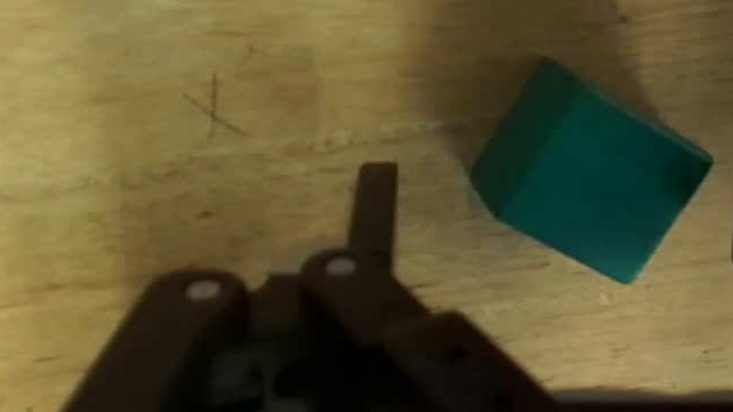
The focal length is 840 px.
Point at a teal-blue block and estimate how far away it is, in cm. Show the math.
Location: (586, 176)
Edge pixels: (499, 124), (671, 225)
Size in pixels = √((671 − 499)² + (225 − 124)²) = 199 px
Actual size ≈ 3.9 cm
Distance = focal length × actual size / size in pixels = 840 × 3.9 / 199 = 16.5 cm
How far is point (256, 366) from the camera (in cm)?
11.2
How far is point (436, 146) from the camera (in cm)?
17.8
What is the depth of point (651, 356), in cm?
20.2
